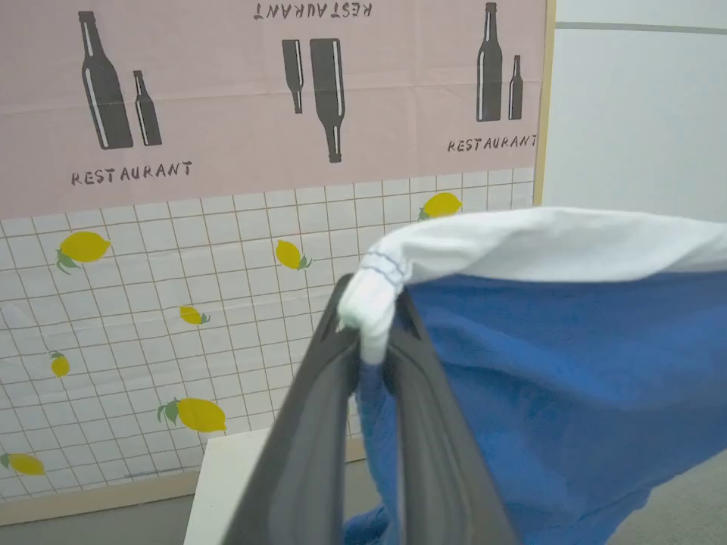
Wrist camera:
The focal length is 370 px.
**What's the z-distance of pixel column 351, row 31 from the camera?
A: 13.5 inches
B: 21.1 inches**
B

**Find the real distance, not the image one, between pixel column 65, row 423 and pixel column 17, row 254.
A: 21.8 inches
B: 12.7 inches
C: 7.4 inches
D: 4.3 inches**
B

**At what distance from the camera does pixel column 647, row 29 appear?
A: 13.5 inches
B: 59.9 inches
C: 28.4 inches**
C

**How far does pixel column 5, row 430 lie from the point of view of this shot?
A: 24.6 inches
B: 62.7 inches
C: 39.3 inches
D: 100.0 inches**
A

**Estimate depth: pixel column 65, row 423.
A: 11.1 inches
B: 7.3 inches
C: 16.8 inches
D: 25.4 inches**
D

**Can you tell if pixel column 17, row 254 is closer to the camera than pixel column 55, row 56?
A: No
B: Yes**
A

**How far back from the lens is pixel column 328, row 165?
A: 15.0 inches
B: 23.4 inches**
B

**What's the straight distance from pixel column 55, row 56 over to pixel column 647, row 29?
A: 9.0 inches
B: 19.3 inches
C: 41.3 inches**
C

